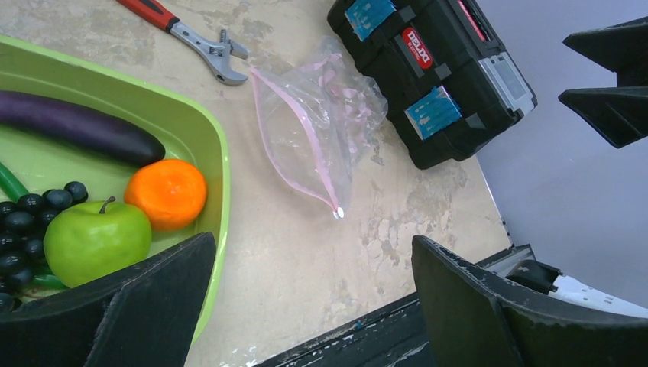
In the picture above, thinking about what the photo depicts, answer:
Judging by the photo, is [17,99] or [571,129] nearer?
[17,99]

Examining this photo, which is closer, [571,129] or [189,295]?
[189,295]

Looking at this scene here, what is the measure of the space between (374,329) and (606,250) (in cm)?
56.9

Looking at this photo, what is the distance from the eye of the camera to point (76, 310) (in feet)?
0.22

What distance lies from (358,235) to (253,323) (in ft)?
0.71

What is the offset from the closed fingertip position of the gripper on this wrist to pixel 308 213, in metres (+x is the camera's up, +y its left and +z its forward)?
(-0.019, 0.023, 0.353)

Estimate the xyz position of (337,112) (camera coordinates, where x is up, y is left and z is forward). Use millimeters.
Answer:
(121, -15, 547)

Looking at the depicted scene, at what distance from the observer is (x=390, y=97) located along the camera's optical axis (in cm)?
65.3

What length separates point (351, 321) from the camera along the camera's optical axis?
0.48 m

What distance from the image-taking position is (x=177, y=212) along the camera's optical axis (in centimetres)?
34.2

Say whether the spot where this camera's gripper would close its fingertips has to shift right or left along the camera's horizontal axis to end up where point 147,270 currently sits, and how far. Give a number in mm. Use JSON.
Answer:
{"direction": "left", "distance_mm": 46}

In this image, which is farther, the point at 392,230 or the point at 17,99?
the point at 392,230

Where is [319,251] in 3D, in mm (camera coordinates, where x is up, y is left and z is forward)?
(-98, 14, 489)

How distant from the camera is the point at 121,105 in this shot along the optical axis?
36.5 centimetres

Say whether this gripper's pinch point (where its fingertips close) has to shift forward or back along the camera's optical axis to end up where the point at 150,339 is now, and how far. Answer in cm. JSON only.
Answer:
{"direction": "back", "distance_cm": 5.5}

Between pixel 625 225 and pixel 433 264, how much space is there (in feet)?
2.61

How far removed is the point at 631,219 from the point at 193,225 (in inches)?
32.21

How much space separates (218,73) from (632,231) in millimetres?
838

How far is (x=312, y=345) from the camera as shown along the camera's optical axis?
430mm

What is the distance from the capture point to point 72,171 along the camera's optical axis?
349 mm

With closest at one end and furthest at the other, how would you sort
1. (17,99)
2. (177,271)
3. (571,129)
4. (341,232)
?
(177,271) → (17,99) → (341,232) → (571,129)

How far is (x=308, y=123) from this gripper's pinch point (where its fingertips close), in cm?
28.1

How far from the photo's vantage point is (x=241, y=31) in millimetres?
556

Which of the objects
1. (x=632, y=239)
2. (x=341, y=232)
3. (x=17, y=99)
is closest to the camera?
(x=17, y=99)

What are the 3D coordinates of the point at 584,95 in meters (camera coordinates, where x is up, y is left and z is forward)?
(0.089, -0.257, 0.326)

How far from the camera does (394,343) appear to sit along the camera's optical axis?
498mm

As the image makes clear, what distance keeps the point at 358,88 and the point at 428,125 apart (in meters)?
0.15
